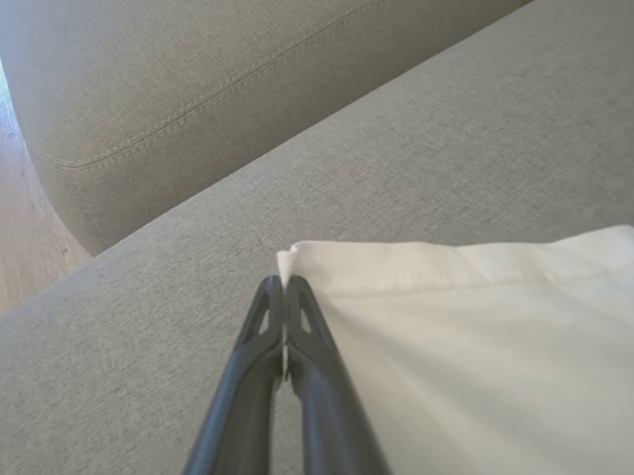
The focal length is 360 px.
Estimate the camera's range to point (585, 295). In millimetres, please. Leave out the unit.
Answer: 129
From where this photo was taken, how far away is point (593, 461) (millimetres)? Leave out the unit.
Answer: 101
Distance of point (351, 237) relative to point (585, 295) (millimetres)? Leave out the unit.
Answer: 86
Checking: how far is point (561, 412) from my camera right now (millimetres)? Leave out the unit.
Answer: 109
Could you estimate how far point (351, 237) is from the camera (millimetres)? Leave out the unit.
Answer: 162
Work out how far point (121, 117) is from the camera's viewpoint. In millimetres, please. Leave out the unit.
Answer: 284
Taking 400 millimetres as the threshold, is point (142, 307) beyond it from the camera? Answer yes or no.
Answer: no
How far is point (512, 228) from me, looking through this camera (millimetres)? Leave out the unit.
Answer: 150
